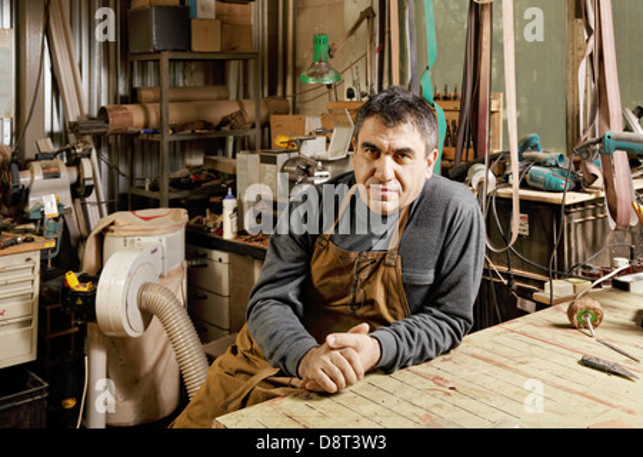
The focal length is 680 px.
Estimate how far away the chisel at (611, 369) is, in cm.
162.8
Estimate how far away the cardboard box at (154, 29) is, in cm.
412.9
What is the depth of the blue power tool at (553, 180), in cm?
279.7
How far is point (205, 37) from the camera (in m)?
4.270
